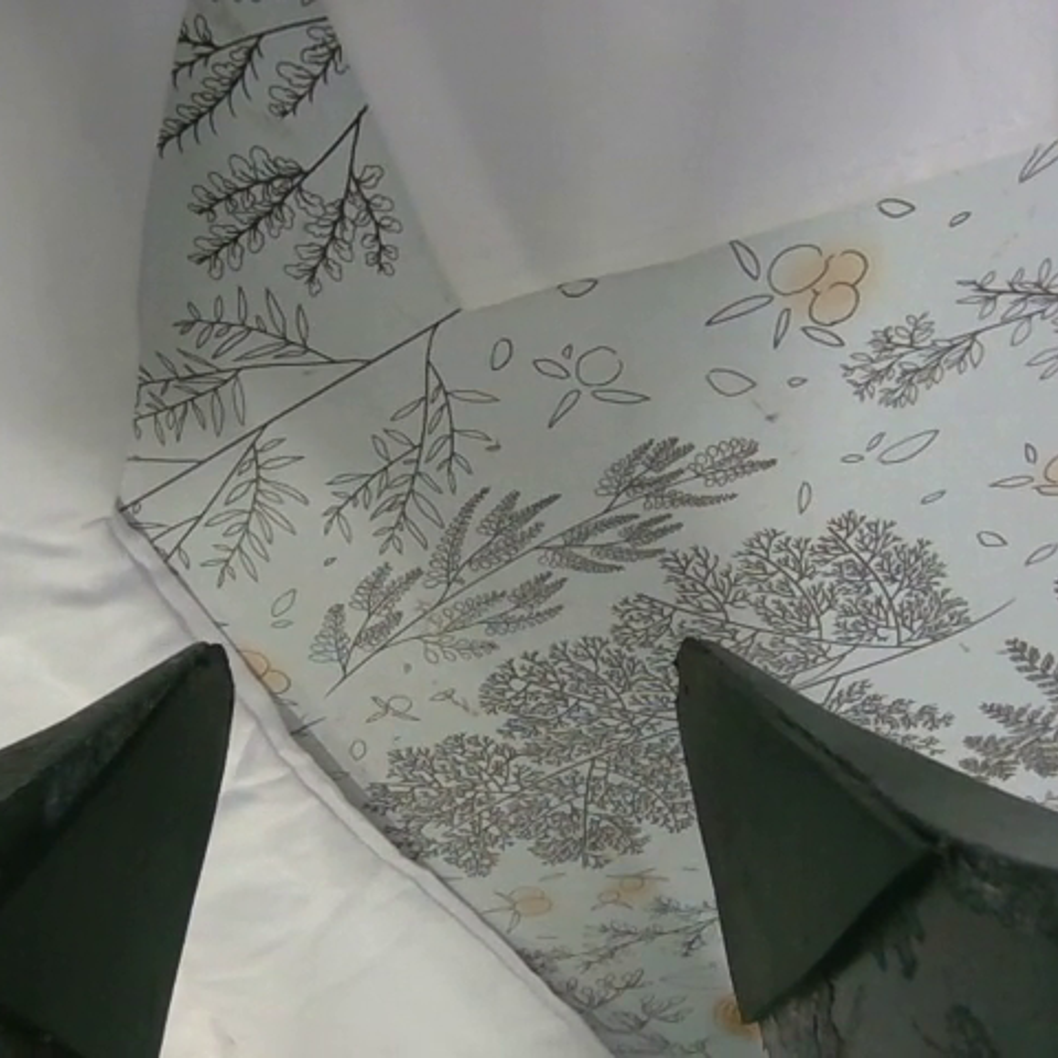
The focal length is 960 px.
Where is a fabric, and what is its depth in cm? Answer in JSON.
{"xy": [620, 131], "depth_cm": 14.6}
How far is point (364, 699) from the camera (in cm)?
22.5
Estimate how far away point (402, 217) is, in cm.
15.5
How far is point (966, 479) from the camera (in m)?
0.18
